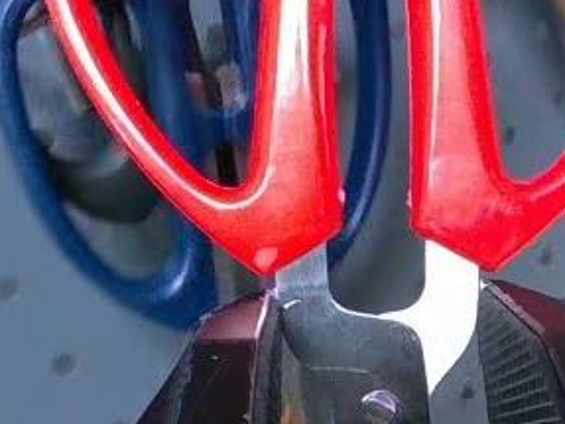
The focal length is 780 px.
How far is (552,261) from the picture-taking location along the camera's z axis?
0.260m

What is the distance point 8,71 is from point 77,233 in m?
0.034

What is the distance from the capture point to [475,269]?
0.096 meters

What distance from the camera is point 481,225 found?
9.4 centimetres

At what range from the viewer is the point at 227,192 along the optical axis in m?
0.097

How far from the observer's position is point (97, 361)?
0.186 meters

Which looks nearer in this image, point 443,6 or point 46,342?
point 443,6

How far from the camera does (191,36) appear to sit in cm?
15.4

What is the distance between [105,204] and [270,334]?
0.261 feet

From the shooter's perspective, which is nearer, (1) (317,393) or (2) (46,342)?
(1) (317,393)

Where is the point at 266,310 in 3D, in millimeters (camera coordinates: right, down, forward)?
(-2, 11, 90)

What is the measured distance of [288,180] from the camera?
9.3cm

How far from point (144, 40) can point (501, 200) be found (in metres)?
0.081

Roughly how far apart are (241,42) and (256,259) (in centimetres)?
6.9

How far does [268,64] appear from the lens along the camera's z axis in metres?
0.093

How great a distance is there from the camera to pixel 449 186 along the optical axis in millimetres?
94

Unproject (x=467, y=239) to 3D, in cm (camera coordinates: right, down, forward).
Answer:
(2.3, 0.3, 9.5)

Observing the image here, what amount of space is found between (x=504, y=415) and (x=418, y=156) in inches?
1.26

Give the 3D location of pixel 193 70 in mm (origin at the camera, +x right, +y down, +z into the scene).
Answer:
(-17, -27, 153)

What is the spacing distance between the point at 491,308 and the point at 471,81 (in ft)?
0.090
